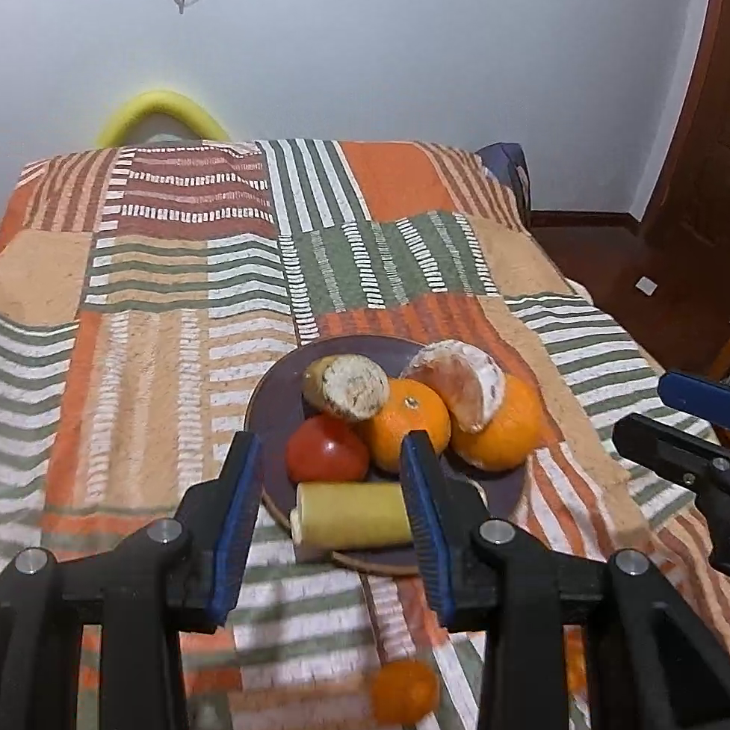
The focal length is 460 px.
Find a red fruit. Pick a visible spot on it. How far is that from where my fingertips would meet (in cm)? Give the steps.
Where the fingertips would meet: at (334, 447), depth ≈ 13.1 cm
Red fruit: at (326, 450), depth ≈ 24.8 cm
Ahead = object depth - fingertip depth = 24.8 - 13.1 = 11.7 cm
Right of the fingertips ≈ -0.5 cm
Down from the fingertips ≈ 3.3 cm
Straight-line distance = √(ahead² + right² + down²) = √(11.7² + (-0.5)² + 3.3²) = 12.2 cm
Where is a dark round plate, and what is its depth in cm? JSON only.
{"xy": [276, 400], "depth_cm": 30.8}
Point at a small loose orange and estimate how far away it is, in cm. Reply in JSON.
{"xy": [403, 691], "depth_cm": 16.3}
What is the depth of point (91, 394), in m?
0.298
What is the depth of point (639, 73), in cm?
138.9
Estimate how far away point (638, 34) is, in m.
1.257
